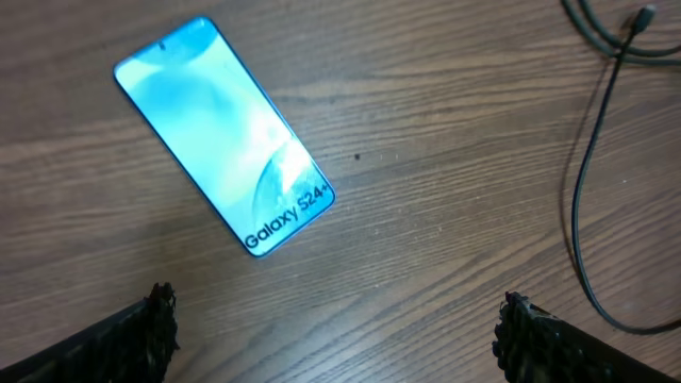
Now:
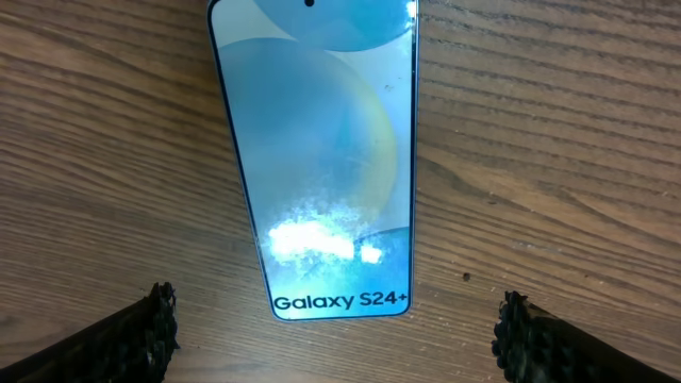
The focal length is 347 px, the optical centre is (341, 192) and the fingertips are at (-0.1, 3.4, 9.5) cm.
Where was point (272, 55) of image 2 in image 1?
[158, 81]
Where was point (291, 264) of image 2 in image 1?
[239, 205]
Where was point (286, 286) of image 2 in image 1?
[246, 227]
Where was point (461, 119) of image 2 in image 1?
[279, 67]
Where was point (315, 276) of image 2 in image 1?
[259, 206]
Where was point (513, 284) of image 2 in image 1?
[390, 146]
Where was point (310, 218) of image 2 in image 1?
[235, 164]
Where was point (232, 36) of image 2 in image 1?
[134, 82]
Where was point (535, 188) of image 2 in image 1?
[348, 80]
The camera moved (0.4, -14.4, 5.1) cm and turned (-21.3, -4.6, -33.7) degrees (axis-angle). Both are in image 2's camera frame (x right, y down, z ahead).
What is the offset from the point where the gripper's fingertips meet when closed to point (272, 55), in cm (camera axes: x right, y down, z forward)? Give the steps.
In image 1: (158, 81)
Lens distortion: small
Without the rotation = (158, 81) rotated by (21.3, 4.6, 33.7) degrees = (301, -181)
Parallax in y = -181 - 55 = -236 px
Pixels from centre = -181 - 192 = -373 px
Depth = (focal length × move down - pixels from centre × move ahead) / parallax = (347 × (-14.4) - (-373) × 5.1) / (-236) = (-4996.8 - (-1902.3)) / (-236) = -3094.5 / (-236) = 13.1 cm
Right of the camera = (x - centre x) × depth / focal length = (272 - 341) × 13.1 / 347 = -2.6 cm
Down from the camera = (y - centre y) × depth / focal length = (55 - 192) × 13.1 / 347 = -5.2 cm
Offset = (right, down, depth) - fingertips = (-2.6, -5.2, 13.1) - (-0.1, 3.4, 9.5) = (-2.5, -8.6, 3.6) cm
Between the fingers? no
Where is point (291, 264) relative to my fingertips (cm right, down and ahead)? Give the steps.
In image 1: (239, 205)
Lens distortion: small
Without the rotation = (239, 205) rotated by (21.3, 4.6, 33.7) degrees = (309, 24)
Parallax in y = 24 - 264 = -240 px
Pixels from centre = 24 - 192 = -168 px
Depth = (focal length × move down - pixels from centre × move ahead) / parallax = (347 × (-14.4) - (-168) × 5.1) / (-240) = (-4996.8 - (-856.8)) / (-240) = -4140 / (-240) = 17.2 cm
Right of the camera = (x - centre x) × depth / focal length = (291 - 341) × 17.2 / 347 = -2.5 cm
Down from the camera = (y - centre y) × depth / focal length = (264 - 192) × 17.2 / 347 = 3.6 cm
Offset = (right, down, depth) - fingertips = (-2.5, 3.6, 17.2) - (-0.1, 3.4, 9.5) = (-2.4, 0.2, 7.7) cm
Between the fingers? no
